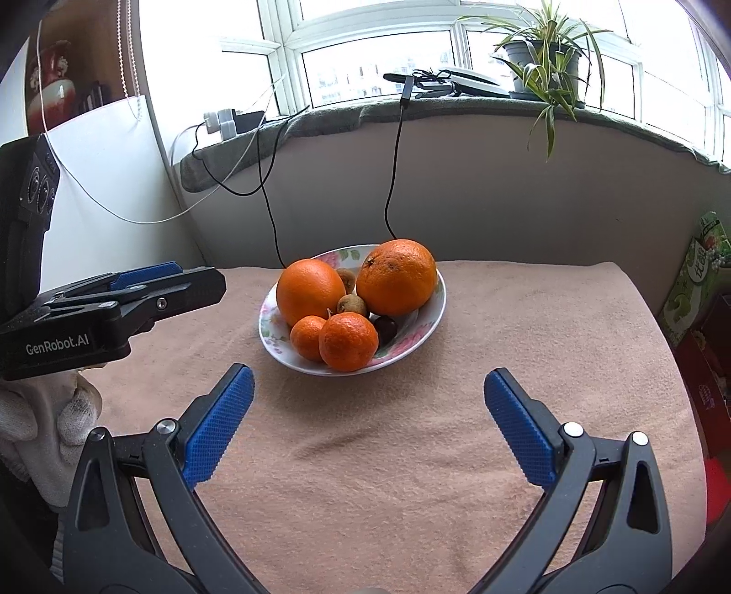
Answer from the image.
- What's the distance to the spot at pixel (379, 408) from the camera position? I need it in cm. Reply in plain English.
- The spot at pixel (379, 408) lies at roughly 19.7 centimeters from the camera.
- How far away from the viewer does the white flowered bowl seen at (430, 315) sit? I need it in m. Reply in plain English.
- In camera coordinates, the white flowered bowl seen at (430, 315) has a depth of 0.229 meters.
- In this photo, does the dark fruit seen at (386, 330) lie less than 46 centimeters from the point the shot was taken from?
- Yes.
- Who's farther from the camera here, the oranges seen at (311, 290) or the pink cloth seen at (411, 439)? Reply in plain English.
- Between the oranges seen at (311, 290) and the pink cloth seen at (411, 439), the one lying at greater depth is the oranges.
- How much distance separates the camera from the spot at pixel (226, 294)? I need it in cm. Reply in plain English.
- In this image, the depth of the spot at pixel (226, 294) is roughly 35.3 centimeters.
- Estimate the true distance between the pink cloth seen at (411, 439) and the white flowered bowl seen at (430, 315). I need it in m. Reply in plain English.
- Taking depth into account, the pink cloth seen at (411, 439) and the white flowered bowl seen at (430, 315) are 0.101 meters apart.
